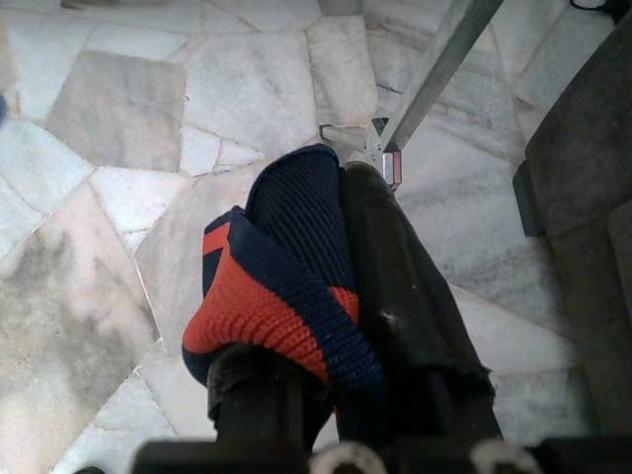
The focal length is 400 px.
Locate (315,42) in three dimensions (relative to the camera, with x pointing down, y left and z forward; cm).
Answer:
(-41.9, 0.2, 88.5)

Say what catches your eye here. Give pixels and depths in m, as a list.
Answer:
- marble floor (110, 110): 0.820 m

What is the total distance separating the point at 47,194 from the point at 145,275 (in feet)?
0.851

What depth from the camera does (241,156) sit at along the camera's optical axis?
2.608 ft

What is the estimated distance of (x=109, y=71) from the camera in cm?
84.9

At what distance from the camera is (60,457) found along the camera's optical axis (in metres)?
0.617

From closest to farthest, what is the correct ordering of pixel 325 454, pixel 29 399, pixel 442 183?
pixel 325 454 → pixel 29 399 → pixel 442 183

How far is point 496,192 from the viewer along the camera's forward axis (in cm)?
79.4

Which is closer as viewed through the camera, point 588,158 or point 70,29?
point 588,158

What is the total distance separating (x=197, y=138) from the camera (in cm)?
80.5

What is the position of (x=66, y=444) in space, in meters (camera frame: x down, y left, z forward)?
(0.336, 0.393, 0.623)

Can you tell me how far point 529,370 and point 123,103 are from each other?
0.934 m

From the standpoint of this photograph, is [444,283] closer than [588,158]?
Yes

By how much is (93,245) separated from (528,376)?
2.654 ft

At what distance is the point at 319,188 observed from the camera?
7.1 cm

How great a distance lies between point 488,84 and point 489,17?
73.2 cm

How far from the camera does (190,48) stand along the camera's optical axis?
87.1 centimetres

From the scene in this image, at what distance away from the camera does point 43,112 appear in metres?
0.815
